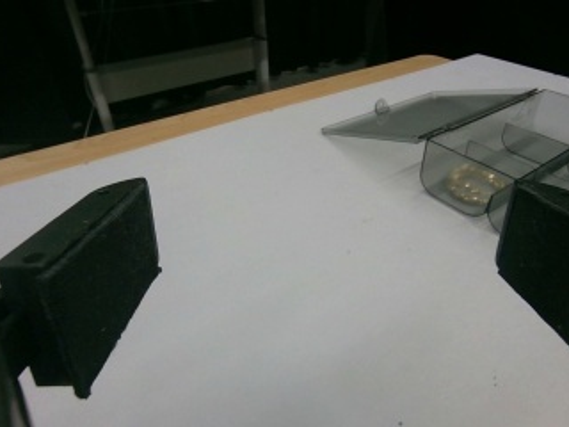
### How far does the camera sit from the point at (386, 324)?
219 mm

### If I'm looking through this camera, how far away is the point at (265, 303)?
235 mm

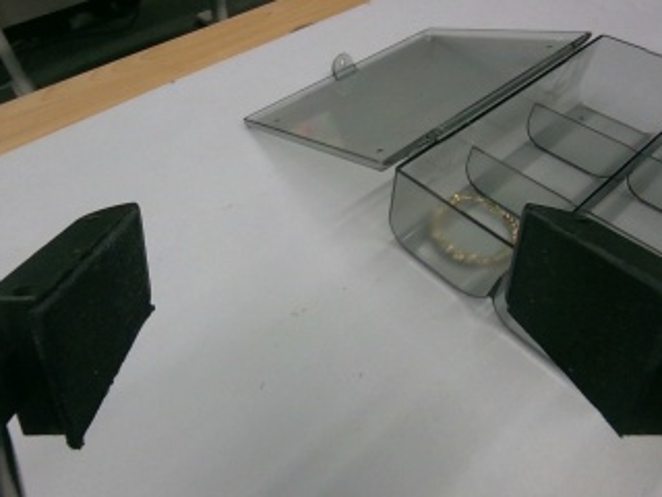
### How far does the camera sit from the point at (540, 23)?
392 mm

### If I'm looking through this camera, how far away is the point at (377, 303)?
213 mm

